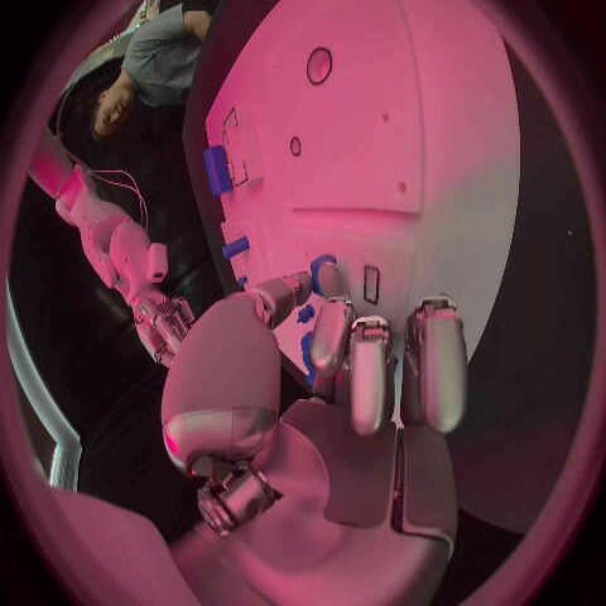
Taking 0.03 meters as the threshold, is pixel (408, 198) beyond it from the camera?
yep

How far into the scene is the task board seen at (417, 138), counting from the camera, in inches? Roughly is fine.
2 inches

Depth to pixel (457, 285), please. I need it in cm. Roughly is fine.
7 centimeters

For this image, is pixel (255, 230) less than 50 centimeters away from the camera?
yep

